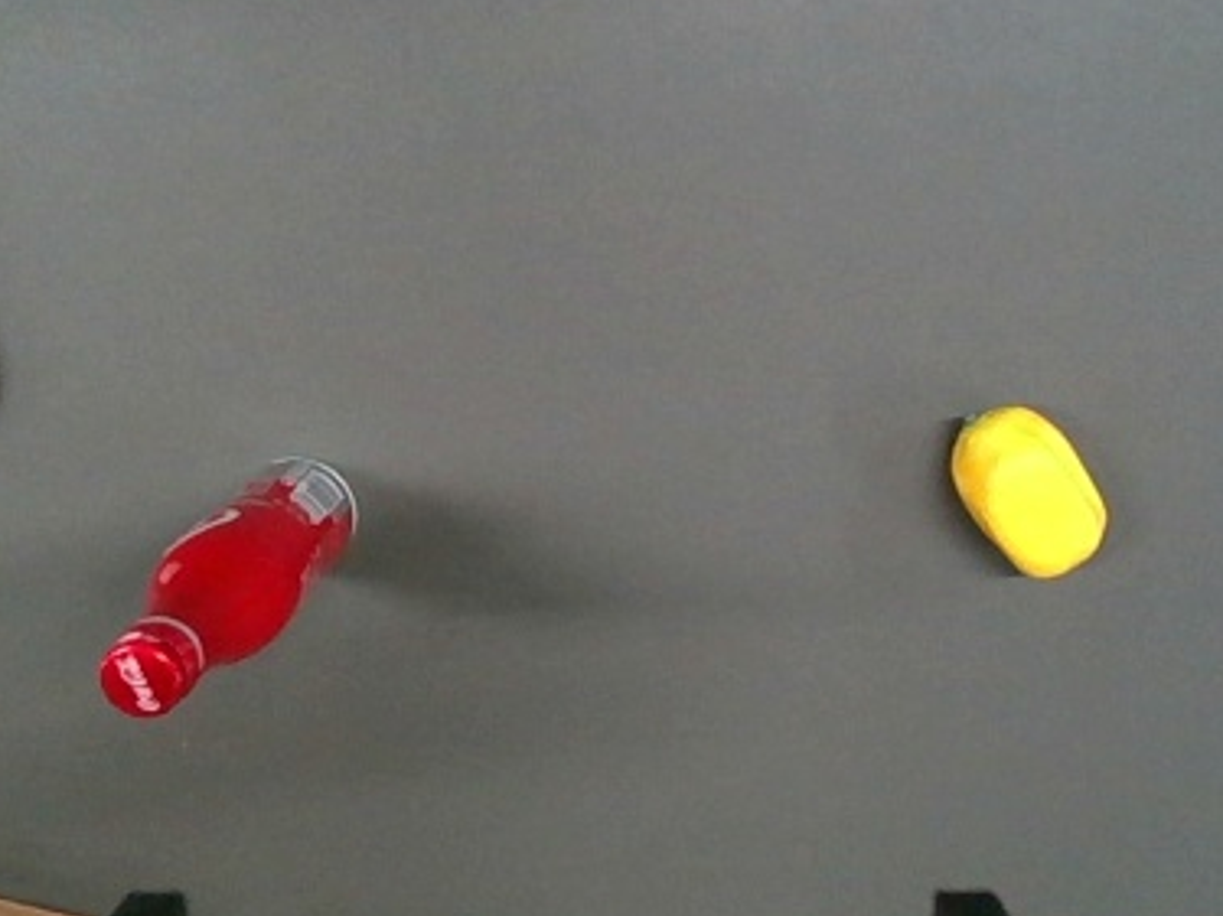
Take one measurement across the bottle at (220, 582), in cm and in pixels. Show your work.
Real size ≈ 5.0 cm
Edge pixels: (186, 537), (267, 643)
Size in pixels = √((267 - 186)² + (643 - 537)²) = 133 px
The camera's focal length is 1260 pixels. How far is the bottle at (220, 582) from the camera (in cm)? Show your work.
Distance = focal length · real size / size in pixels = 1260 · 5.0 / 133 = 47.4 cm
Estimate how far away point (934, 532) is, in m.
0.58
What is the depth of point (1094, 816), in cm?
61.3
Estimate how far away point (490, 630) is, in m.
0.59
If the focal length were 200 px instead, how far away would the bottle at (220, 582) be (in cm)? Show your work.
Distance = focal length · real size / size in pixels = 200 · 5.0 / 133 = 7.5 cm
